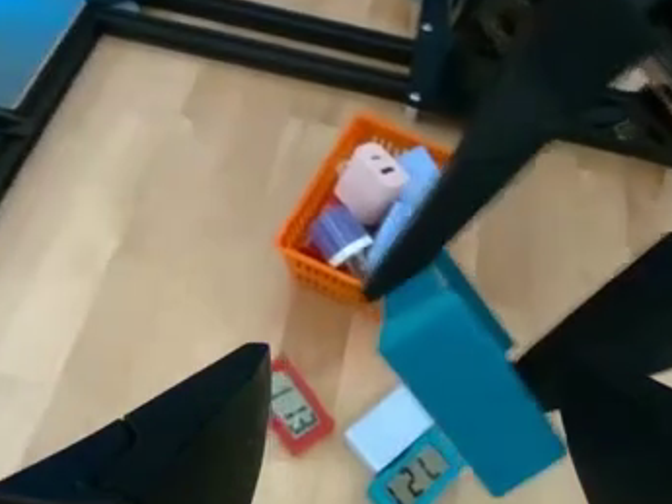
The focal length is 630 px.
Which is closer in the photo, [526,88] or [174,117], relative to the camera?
[526,88]

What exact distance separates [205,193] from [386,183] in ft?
0.550

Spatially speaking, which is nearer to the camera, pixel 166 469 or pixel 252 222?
pixel 166 469

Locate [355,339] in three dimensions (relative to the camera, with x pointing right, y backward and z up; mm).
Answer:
(15, -475, -66)

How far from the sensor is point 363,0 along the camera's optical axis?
2.275 ft

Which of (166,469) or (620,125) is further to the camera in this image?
(620,125)

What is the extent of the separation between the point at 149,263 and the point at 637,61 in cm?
42.8

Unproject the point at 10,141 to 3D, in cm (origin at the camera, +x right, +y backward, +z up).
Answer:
(-26.4, -51.8, 9.0)

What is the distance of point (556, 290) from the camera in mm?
523

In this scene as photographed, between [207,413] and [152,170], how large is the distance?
491 mm

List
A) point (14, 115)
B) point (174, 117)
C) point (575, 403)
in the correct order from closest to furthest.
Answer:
1. point (575, 403)
2. point (14, 115)
3. point (174, 117)

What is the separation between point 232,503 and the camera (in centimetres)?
8.5

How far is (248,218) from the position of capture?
1.717 feet

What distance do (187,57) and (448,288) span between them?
0.573 metres

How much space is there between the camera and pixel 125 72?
597 millimetres

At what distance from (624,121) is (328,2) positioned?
1.084 ft

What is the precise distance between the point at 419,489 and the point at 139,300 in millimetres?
242

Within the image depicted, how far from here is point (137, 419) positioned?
0.075 meters

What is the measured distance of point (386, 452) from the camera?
0.418m

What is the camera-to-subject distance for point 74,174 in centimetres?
52.6

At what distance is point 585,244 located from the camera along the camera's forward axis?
555 mm

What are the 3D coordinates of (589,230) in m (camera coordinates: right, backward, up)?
(0.229, -0.564, 0.019)

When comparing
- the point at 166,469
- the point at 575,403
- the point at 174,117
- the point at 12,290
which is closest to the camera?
the point at 166,469
